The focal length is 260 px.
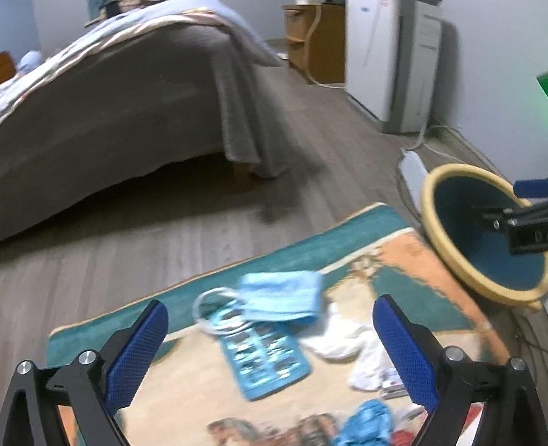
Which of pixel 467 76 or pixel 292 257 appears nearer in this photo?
pixel 292 257

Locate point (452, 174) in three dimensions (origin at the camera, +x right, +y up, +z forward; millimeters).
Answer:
(291, 81, 351)

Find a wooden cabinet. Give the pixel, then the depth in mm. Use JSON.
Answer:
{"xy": [323, 45], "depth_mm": 1189}

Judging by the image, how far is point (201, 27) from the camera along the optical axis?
442 millimetres

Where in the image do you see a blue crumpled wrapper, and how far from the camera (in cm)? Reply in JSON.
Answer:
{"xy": [361, 428], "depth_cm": 15.2}

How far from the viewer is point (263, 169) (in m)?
0.727

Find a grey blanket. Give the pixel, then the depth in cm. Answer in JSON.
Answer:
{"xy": [102, 118], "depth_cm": 49.7}

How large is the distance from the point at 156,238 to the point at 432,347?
2.244ft

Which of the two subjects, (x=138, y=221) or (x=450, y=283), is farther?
(x=138, y=221)

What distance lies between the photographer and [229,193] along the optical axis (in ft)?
2.436

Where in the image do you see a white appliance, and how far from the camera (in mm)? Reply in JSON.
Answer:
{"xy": [395, 62], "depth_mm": 723}

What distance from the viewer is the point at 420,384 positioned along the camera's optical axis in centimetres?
6.3

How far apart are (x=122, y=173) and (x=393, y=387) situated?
72.3 cm

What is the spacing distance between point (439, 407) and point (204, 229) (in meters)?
0.652

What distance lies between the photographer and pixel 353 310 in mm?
249

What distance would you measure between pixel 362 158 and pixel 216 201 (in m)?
0.494

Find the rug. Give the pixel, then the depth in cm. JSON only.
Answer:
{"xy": [195, 381], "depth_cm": 21.1}

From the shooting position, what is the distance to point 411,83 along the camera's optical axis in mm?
784

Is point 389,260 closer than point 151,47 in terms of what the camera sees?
Yes

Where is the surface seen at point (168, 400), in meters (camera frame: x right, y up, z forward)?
(-0.103, -0.172, 0.196)

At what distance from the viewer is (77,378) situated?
5.1 cm

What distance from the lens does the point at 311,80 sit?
1.346 meters

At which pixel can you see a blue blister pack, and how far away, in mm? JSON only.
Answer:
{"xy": [265, 358], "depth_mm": 219}
